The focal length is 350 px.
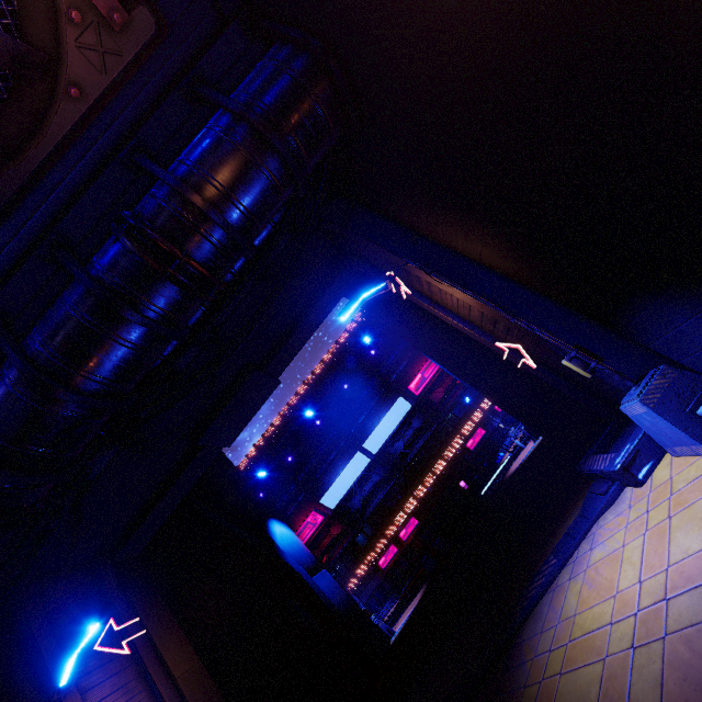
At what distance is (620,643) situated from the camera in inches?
156

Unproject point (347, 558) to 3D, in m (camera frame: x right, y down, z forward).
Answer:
(-0.42, 22.48, 37.97)

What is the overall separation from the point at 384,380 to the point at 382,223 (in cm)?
1840

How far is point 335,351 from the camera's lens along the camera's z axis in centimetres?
4475

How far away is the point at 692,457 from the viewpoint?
202 inches

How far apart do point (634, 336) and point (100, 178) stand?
9575 millimetres

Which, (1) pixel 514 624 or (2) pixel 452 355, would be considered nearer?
(1) pixel 514 624

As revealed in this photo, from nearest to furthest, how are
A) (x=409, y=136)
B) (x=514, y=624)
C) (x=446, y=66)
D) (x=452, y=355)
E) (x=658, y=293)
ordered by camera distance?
(x=446, y=66) → (x=658, y=293) → (x=409, y=136) → (x=514, y=624) → (x=452, y=355)

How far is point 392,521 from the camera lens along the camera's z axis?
36.6m

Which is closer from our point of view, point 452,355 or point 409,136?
point 409,136

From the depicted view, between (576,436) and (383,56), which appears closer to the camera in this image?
(383,56)

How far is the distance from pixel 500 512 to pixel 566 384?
1026 cm

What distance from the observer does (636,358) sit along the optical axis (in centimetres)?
646

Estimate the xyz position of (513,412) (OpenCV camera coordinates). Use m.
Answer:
(8.35, 3.18, 17.98)

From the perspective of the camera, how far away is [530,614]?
6.46 metres

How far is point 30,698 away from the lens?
781 cm

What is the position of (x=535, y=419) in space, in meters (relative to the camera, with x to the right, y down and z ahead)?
(9.26, 3.44, 17.59)

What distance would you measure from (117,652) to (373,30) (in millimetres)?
14677

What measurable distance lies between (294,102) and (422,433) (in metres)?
23.9

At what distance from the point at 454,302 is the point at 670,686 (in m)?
7.48

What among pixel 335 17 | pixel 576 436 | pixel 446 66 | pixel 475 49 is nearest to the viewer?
pixel 475 49

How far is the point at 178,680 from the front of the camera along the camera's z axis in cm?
966

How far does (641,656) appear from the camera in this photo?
358cm
